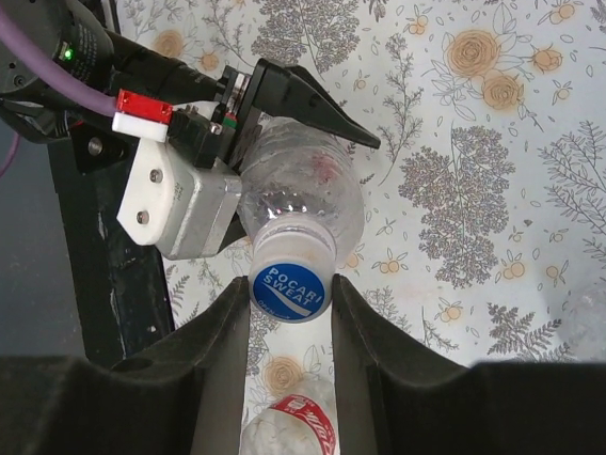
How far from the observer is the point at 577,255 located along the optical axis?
31.7 cm

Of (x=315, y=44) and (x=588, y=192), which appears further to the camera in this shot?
(x=315, y=44)

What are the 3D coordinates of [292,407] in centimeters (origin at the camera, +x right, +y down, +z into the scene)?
(-0.7, 13.0, 30.2)

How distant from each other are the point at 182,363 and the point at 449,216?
12.21 inches

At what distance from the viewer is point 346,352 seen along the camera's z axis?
81 millimetres

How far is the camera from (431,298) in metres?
0.350

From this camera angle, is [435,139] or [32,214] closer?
[435,139]

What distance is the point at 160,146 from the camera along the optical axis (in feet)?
0.552

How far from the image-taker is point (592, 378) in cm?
3.4

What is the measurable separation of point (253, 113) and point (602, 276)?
28.3 centimetres

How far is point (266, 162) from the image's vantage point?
185 millimetres

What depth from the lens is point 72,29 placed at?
17.0 centimetres

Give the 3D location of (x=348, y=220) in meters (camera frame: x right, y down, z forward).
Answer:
(0.020, -0.003, 0.183)

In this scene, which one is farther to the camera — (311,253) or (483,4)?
(483,4)

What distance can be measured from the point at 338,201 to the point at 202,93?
0.345 ft

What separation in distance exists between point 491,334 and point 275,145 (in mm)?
248

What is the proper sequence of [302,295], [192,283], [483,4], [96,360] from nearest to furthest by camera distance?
[302,295], [483,4], [192,283], [96,360]

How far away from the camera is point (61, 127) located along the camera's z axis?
8.96 inches

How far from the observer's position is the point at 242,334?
0.091m

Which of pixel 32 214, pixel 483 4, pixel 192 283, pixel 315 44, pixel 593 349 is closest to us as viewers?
pixel 593 349

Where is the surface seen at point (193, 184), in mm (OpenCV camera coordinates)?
(-42, -16, 159)

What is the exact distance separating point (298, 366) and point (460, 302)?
0.155 metres

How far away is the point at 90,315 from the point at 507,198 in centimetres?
44.1
